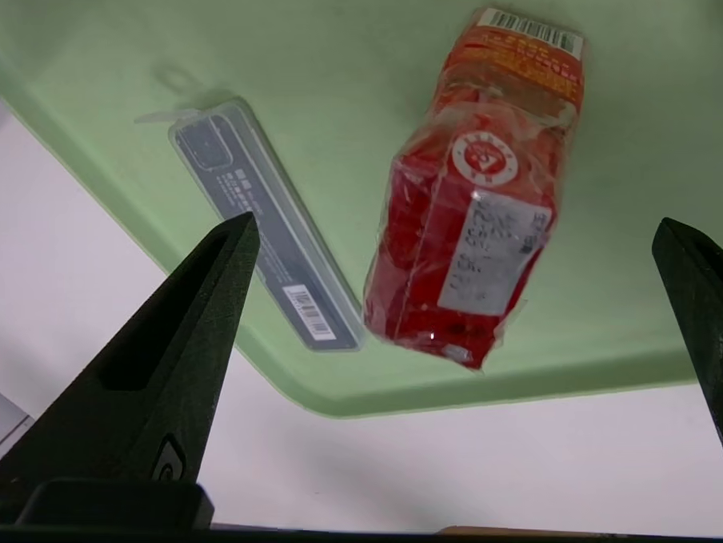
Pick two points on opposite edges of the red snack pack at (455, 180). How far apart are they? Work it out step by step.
Actual span ≈ 2.9 cm
Endpoints: (393, 161), (557, 211)
Span in the image = √((557 - 393)² + (211 - 161)²) = 171 px
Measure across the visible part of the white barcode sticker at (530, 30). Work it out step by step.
Actual span ≈ 2.8 cm
Endpoints: (482, 14), (582, 48)
Span in the image = √((582 - 482)² + (48 - 14)²) = 106 px
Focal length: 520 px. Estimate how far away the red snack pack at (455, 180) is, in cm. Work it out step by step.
Distance from the camera = focal length · actual span / span in the image = 520 · 2.9 / 171 = 8.8 cm
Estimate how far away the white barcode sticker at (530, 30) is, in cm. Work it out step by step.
Distance from the camera = focal length · actual span / span in the image = 520 · 2.8 / 106 = 13.7 cm
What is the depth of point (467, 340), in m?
0.103
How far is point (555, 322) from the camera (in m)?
0.216
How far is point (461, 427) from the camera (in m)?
0.289
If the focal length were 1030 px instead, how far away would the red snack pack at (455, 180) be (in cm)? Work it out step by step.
Distance from the camera = focal length · actual span / span in the image = 1030 · 2.9 / 171 = 17.5 cm
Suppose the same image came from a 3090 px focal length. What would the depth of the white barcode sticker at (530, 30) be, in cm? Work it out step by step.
Distance from the camera = focal length · actual span / span in the image = 3090 · 2.8 / 106 = 81.6 cm
